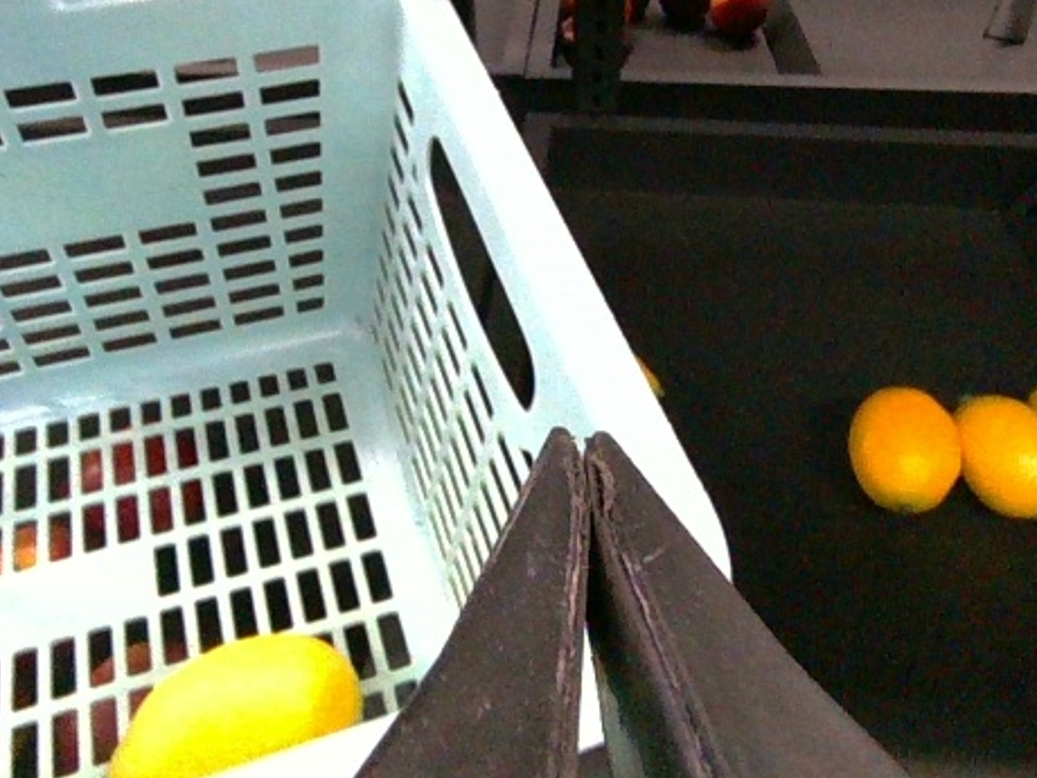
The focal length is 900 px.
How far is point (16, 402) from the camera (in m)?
0.396
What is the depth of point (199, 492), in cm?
38.3
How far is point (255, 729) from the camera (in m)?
0.273
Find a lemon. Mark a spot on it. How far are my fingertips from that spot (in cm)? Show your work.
Where the fingertips would meet: at (576, 463), depth ~ 10.0 cm
Lemon: at (237, 706), depth ~ 27.7 cm
Forward = object depth - fingertip depth = 27.7 - 10.0 = 17.7 cm
Right of the fingertips ~ -9.1 cm
Down from the fingertips ~ 11.6 cm
Straight-line distance = sqrt(forward**2 + right**2 + down**2) = sqrt(17.7**2 + (-9.1)**2 + 11.6**2) = 23.0 cm
